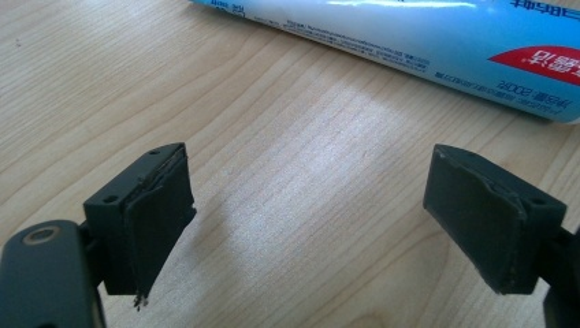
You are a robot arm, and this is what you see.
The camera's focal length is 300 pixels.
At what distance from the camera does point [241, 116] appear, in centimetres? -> 13.4
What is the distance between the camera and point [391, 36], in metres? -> 0.122
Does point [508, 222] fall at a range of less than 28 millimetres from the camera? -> No.
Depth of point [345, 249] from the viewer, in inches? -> 4.4
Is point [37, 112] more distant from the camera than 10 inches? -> No.
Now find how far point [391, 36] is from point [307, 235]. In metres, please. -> 0.088
